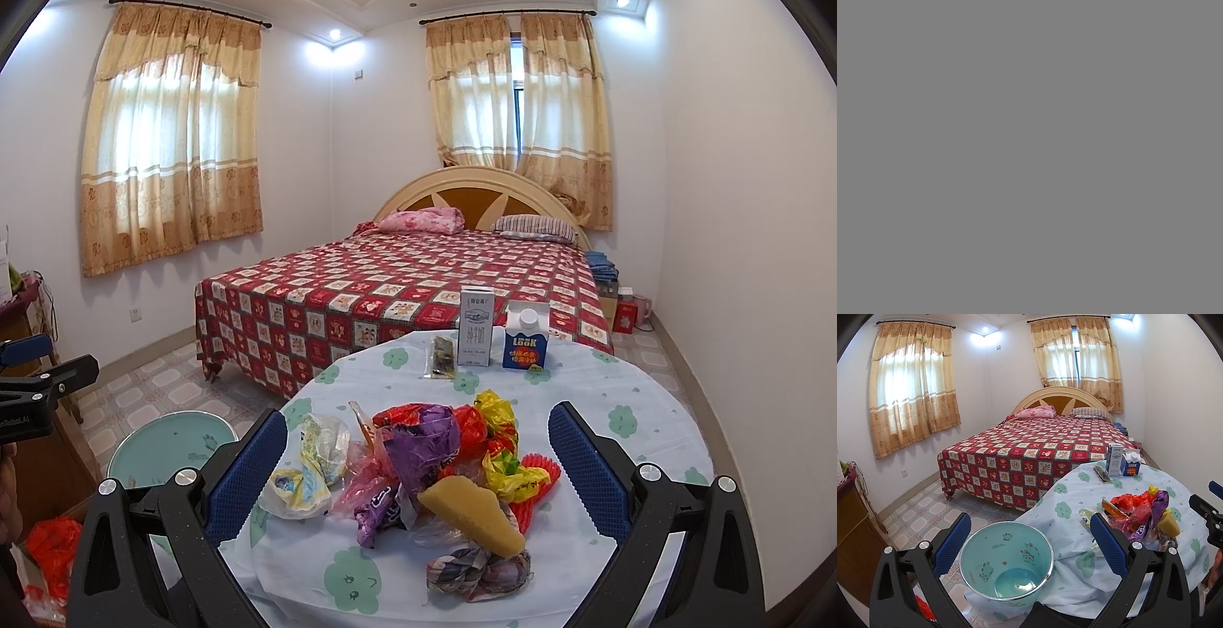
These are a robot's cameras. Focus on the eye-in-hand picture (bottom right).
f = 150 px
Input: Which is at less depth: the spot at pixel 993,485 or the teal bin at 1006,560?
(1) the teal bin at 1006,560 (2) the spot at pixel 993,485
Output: 1
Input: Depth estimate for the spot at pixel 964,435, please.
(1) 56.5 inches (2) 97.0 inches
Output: 2
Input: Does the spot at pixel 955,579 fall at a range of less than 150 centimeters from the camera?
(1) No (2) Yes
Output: 2
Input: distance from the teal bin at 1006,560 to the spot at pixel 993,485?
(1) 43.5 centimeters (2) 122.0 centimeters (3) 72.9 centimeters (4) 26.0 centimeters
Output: 3
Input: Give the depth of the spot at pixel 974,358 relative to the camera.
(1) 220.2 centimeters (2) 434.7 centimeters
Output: 1
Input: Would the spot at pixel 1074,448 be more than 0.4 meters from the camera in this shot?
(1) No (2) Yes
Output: 2
